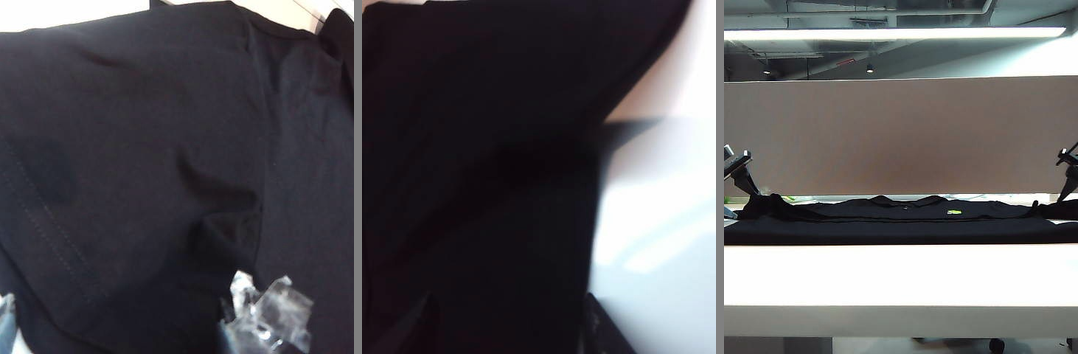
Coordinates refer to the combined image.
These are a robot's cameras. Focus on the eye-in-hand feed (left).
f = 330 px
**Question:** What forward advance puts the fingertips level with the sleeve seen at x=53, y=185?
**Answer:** 0.039 m.

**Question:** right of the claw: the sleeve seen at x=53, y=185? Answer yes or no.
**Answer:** no

